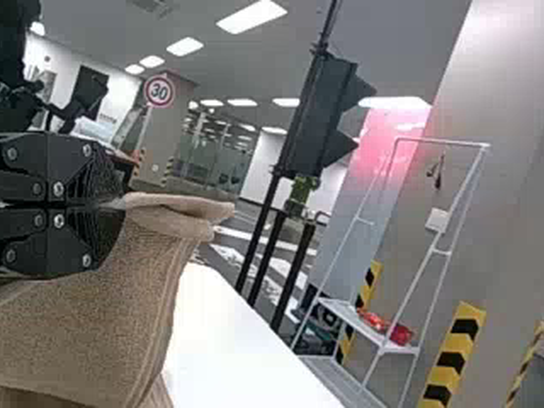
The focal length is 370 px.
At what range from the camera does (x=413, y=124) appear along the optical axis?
252.9cm

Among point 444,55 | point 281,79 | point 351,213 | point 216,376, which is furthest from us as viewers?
point 281,79

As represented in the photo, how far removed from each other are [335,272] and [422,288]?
69.3 centimetres

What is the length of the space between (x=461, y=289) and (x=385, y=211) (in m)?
0.698

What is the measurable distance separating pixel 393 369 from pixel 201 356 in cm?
195.2

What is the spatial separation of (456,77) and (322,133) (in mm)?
887

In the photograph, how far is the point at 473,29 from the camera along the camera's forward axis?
2281 millimetres

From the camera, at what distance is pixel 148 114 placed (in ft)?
25.084

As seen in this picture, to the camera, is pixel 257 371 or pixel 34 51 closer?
pixel 257 371

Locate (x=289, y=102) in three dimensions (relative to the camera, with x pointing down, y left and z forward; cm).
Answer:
(-205.7, -35.0, 753.7)

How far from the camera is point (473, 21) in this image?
7.524 feet

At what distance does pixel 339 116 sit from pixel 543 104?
0.984 metres

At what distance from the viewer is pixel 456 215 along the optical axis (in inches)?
82.05

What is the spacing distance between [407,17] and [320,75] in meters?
2.269

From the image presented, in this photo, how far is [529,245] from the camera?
201.1 centimetres

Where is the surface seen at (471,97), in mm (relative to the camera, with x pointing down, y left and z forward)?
(-611, -1143, 2186)

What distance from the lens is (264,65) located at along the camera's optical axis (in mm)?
6184

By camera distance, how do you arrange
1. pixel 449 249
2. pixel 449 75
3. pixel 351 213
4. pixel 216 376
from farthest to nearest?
1. pixel 351 213
2. pixel 449 75
3. pixel 449 249
4. pixel 216 376

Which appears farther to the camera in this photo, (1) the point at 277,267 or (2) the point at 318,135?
(1) the point at 277,267

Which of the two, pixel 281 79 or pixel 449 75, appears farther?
pixel 281 79

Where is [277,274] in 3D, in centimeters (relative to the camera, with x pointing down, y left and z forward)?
(87.1, -6.5, 457.9)

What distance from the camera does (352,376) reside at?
7.717 feet

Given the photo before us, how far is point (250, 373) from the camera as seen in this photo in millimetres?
521
